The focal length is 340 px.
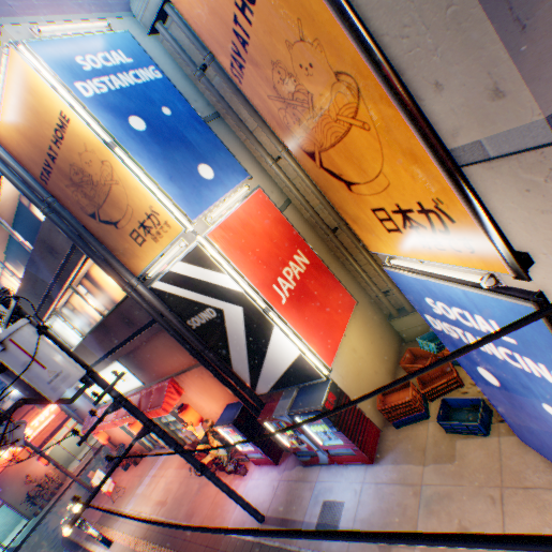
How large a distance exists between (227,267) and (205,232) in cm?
92

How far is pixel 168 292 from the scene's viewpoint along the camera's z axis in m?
8.67

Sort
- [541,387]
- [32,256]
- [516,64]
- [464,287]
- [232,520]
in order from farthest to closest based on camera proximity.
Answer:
1. [32,256]
2. [232,520]
3. [541,387]
4. [464,287]
5. [516,64]

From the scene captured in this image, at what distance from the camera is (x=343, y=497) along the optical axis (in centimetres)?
798

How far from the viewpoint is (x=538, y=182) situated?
2129 mm

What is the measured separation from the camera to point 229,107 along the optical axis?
29.0 ft

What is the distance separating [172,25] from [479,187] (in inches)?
357

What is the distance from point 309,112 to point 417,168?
1.37 meters

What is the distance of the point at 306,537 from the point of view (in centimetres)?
167

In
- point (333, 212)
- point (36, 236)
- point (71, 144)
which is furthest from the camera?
point (36, 236)

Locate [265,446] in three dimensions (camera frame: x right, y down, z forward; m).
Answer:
(-0.33, 5.24, 10.46)

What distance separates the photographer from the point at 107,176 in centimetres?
713

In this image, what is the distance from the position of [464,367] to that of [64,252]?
34.3 ft

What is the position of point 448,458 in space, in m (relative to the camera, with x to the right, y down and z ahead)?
(3.56, 3.76, 6.97)

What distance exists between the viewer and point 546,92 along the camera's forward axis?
1.75 meters

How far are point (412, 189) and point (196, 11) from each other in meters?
3.19

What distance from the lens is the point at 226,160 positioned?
8.75 metres

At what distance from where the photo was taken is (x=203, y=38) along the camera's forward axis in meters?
4.36

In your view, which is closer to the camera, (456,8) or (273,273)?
(456,8)

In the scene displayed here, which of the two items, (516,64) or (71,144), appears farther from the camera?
(71,144)

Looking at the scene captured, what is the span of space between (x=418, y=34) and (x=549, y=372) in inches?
129

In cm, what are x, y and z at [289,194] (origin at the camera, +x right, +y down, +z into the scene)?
(41, -234, 994)
